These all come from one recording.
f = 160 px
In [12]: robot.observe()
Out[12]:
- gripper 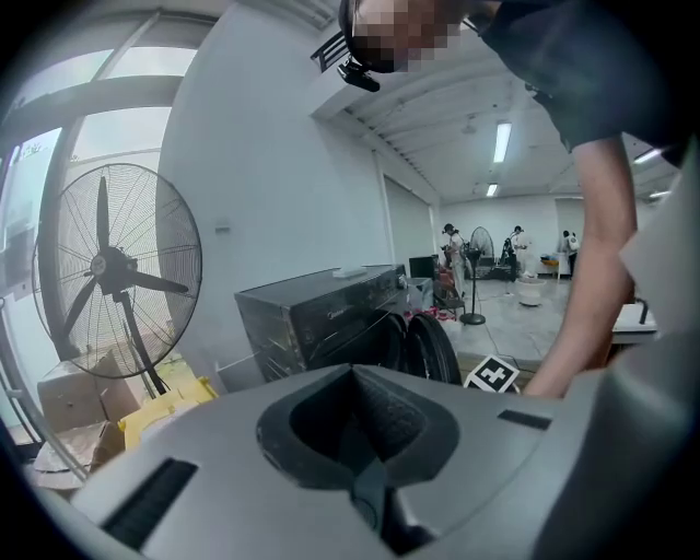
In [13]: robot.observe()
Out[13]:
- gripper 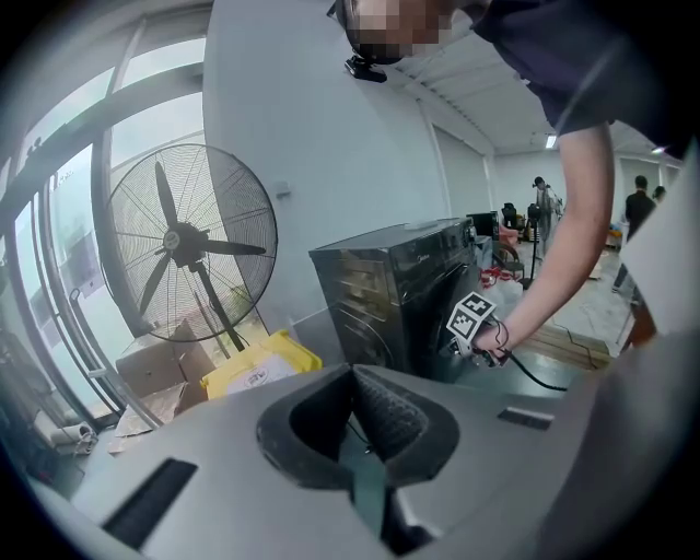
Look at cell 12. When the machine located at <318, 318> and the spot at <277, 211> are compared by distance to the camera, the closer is the machine located at <318, 318>.
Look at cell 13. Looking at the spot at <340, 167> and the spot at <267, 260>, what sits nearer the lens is the spot at <267, 260>.
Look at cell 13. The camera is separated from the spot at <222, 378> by 45 cm.
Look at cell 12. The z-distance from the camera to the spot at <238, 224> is 90 cm.
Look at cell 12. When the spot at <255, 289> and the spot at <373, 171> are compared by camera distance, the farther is the spot at <373, 171>.
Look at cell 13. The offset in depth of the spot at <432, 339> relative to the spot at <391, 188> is -92 cm.
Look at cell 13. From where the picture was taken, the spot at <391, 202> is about 140 cm away.
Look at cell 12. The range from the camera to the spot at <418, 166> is 306 cm.
